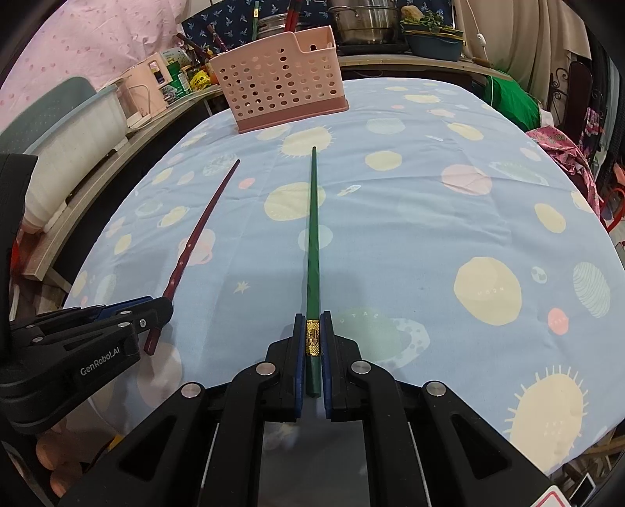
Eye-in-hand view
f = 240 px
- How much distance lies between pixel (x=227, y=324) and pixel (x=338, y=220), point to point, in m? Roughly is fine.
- 0.10 meters.
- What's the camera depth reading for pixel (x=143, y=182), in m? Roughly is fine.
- 0.35 meters.
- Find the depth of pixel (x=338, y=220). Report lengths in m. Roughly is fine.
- 0.17 meters.
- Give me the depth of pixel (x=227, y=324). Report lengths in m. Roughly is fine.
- 0.14 meters.
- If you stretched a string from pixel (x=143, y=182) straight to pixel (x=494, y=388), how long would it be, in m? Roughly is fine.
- 0.54 meters.
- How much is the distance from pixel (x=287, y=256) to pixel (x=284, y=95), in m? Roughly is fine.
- 0.28 meters.
